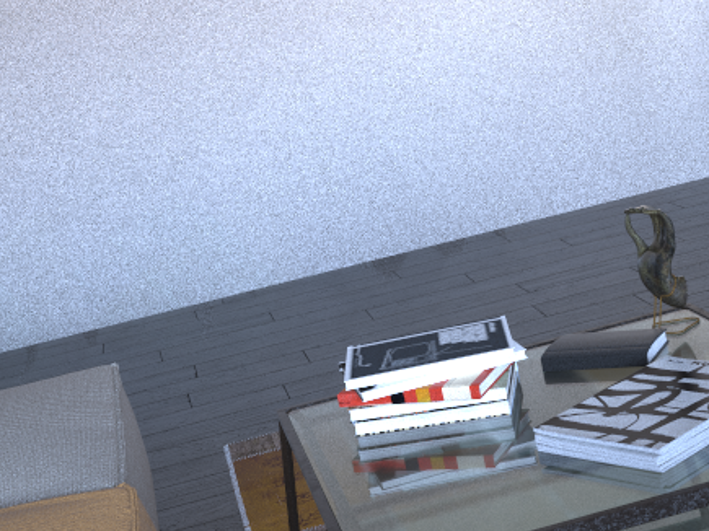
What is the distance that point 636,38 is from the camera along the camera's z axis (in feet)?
17.8

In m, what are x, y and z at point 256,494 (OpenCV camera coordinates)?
(-0.22, 0.51, 3.24)

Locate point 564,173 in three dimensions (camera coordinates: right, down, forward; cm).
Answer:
(80, -35, 548)

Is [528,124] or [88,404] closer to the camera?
[88,404]

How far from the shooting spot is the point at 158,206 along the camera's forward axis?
5.23 m

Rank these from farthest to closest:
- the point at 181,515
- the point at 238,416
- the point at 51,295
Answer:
the point at 51,295, the point at 238,416, the point at 181,515

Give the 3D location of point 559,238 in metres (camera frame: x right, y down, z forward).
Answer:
(0.72, -0.09, 5.10)

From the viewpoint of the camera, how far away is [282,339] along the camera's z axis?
4558 millimetres

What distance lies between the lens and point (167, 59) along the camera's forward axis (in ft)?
16.9

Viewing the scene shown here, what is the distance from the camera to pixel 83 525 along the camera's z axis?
222 centimetres

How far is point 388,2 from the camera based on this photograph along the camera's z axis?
5.25 m

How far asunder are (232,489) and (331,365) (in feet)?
2.88

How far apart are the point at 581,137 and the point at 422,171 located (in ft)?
2.04

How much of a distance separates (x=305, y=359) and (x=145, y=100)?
1373 mm

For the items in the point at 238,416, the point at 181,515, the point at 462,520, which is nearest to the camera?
the point at 462,520

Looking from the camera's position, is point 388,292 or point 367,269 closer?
point 388,292

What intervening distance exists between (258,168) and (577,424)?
3380 mm

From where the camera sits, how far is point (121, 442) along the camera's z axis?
8.90 ft

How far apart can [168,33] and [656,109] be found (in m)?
1.86

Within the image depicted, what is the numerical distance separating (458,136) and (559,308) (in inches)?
52.0

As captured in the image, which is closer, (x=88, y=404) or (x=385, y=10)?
(x=88, y=404)

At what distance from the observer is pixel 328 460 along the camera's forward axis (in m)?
2.18

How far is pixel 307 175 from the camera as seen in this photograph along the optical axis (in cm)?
531
